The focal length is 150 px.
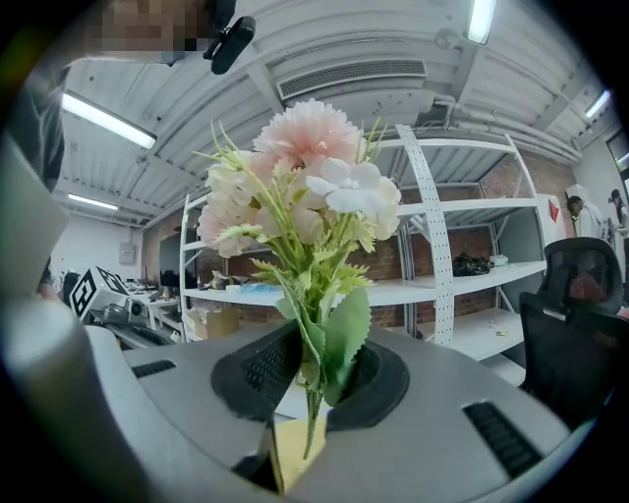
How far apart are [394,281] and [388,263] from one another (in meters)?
0.209

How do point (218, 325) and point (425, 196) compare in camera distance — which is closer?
point (425, 196)

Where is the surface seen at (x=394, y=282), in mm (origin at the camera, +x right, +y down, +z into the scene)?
(598, 252, 1027)

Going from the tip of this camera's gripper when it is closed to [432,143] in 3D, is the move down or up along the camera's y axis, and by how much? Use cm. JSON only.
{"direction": "up", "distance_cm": 68.7}

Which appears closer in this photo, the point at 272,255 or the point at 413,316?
the point at 413,316

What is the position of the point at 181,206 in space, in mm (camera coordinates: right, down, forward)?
(-2667, -843, 2314)

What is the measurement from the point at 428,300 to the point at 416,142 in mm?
876

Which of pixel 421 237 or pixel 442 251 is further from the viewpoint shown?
pixel 421 237

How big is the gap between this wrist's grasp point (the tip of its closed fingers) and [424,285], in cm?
87.8

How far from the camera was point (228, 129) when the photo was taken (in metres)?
1.391

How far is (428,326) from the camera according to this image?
3.261ft

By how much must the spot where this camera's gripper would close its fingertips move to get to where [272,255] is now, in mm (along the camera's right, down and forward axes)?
(-461, 24, 1500)

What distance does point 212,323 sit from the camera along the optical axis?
0.995 m

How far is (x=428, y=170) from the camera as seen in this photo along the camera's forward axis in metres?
0.642

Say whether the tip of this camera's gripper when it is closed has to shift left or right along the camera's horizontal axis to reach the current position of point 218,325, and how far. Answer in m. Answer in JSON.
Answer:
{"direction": "left", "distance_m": 0.803}

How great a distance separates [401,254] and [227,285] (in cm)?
151.7

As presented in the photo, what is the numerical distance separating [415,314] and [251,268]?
173.9 centimetres

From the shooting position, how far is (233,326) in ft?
3.877

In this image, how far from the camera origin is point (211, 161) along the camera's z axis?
187.0cm

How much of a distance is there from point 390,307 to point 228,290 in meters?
1.386

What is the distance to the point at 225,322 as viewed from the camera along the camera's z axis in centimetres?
111.0

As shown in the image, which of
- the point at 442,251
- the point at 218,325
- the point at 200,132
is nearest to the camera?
the point at 442,251

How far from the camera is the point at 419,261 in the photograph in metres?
1.169

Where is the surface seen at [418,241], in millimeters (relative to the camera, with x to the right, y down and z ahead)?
(930, -70, 1185)

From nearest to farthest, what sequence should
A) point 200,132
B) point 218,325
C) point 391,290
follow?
point 391,290
point 218,325
point 200,132

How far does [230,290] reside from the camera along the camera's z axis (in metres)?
1.066

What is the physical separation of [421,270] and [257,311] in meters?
1.753
